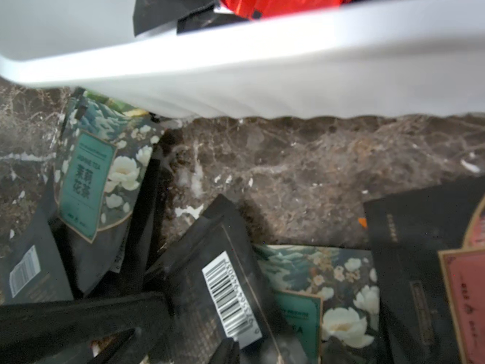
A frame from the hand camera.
Q: in the end effector's frame, how should the end effector translate to align with the black barcode tea bag at <229, 295> in metres? Answer: Left by 0.022 m, up by 0.003 m
lateral delta fingertips to the jasmine bag at <342, 284>
(Unit: metres) Answer: Right by 0.026 m
If the hand keeps moving straight where it points, how far until the fingertips are level with the jasmine bag at <342, 284> in metres? Answer: Roughly 0.012 m
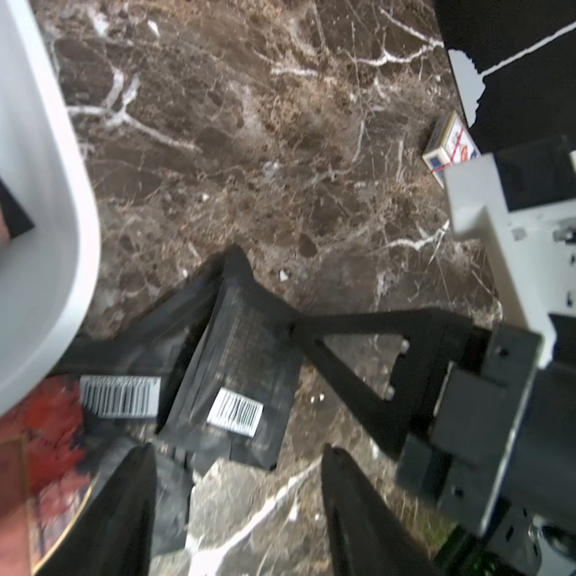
lateral delta fingertips to the black tea bag at <232, 380>
(Unit: metres) Answer: Left by 0.008 m
If the hand keeps moving straight where it points, how far until the fingertips are level with the black tea bag at <232, 380> in metres? Answer: Roughly 0.070 m
